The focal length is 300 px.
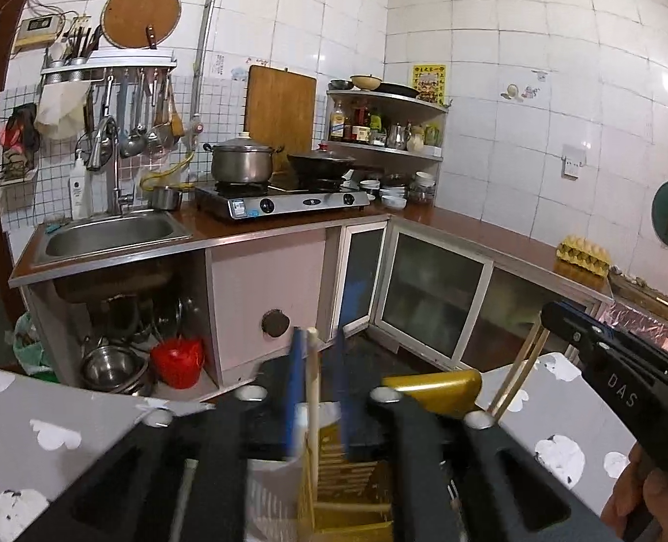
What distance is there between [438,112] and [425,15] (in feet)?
2.574

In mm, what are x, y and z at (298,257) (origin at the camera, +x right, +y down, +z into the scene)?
(-141, -53, 1215)

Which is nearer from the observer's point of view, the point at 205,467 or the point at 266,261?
the point at 205,467

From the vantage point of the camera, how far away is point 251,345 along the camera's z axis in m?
1.191

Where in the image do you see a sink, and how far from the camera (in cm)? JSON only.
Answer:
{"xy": [111, 237], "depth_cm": 78.1}

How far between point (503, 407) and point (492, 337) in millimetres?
1217

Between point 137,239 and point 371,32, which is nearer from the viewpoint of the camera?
point 137,239

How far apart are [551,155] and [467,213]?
0.661 meters

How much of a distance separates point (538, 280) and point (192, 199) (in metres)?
1.475

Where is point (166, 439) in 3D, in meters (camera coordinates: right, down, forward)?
(-0.040, 0.042, 0.057)

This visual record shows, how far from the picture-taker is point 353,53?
63.72 inches

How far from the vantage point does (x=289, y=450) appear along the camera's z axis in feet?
0.217

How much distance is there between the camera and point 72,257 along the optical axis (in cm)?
58.8

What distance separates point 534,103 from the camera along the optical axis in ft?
4.046

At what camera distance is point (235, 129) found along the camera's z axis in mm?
1320

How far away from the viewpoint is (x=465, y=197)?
1.716m

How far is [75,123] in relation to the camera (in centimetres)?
71.0

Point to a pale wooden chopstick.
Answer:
[314,411]

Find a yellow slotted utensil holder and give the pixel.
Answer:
[347,509]
